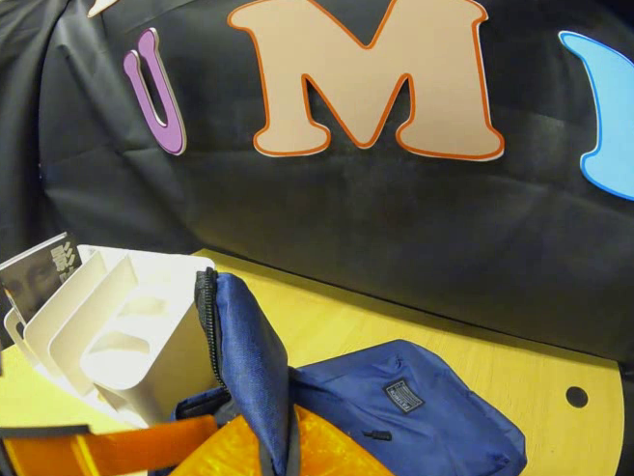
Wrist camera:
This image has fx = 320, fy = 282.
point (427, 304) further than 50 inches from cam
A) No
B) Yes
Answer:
A
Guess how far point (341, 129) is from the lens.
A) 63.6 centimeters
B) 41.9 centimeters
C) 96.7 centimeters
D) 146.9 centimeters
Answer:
B
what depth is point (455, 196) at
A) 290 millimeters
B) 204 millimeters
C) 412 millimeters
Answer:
C
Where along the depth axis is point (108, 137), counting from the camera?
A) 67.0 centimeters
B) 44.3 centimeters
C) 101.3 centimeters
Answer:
A
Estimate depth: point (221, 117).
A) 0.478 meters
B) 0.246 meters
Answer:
A
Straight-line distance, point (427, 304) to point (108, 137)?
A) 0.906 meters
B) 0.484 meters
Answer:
A
